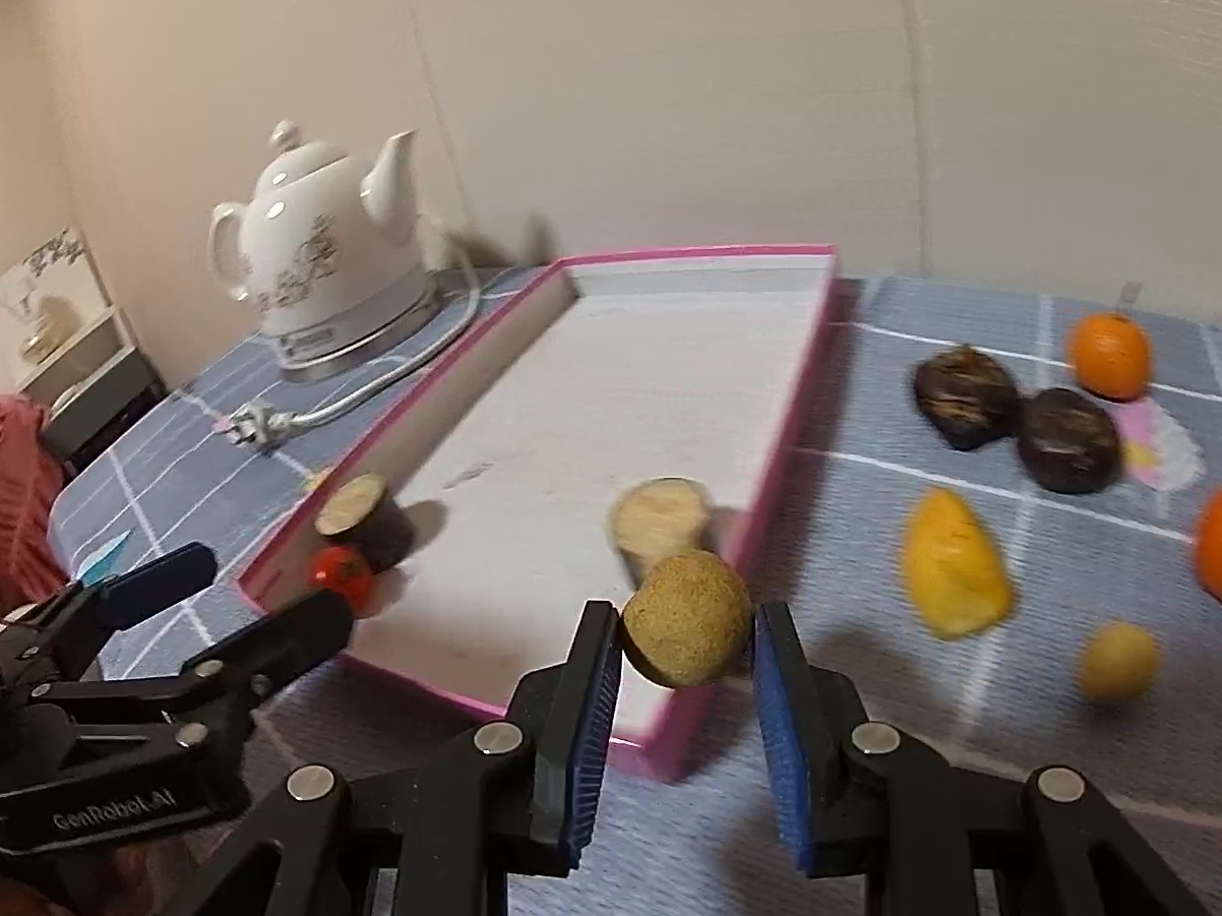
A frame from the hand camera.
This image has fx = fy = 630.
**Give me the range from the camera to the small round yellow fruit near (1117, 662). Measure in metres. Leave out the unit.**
0.128

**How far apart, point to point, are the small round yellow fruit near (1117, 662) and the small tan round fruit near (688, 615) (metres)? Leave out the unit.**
0.116

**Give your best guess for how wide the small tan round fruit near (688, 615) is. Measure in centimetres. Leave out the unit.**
2.2

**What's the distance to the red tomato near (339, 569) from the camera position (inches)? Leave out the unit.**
8.1

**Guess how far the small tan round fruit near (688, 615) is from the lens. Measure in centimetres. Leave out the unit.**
10.8

